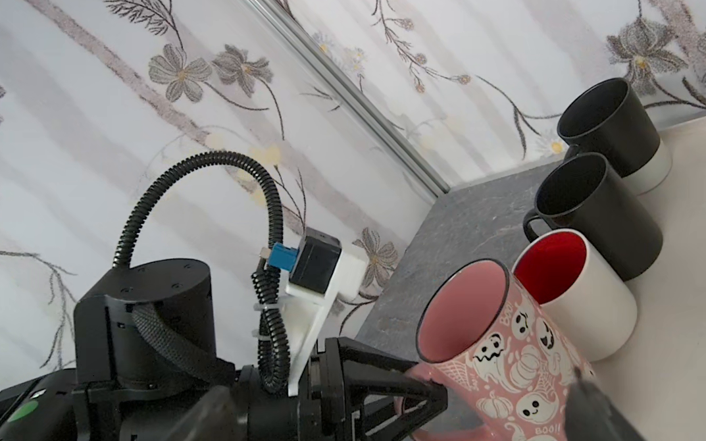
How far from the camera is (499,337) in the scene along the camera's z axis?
30.1 centimetres

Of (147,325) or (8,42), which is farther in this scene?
(8,42)

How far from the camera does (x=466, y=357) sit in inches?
12.15

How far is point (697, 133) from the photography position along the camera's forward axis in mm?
452

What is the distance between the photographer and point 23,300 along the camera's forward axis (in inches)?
26.81

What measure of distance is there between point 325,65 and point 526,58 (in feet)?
1.368

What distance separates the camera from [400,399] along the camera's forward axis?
0.333 m

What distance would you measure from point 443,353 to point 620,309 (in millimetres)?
162

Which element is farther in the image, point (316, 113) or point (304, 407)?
point (316, 113)

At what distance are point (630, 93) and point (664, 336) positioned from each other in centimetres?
22.1

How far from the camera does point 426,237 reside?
848mm

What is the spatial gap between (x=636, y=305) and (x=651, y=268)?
44mm

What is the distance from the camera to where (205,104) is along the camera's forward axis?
80.1 centimetres

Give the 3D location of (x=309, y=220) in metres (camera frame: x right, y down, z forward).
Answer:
(-0.076, -0.006, 0.862)

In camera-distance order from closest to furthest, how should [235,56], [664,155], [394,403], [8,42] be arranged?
[394,403] < [664,155] < [8,42] < [235,56]

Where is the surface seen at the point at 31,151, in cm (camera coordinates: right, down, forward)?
(-46.3, -10.0, 69.5)

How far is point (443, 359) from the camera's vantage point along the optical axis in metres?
0.349
